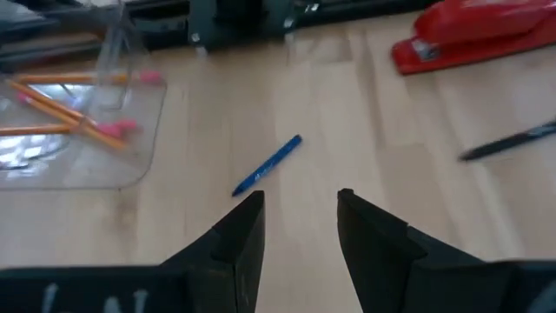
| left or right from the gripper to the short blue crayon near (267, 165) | left |
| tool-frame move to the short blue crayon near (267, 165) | left by 2.3 cm / down by 5.0 cm / forward by 16.0 cm |
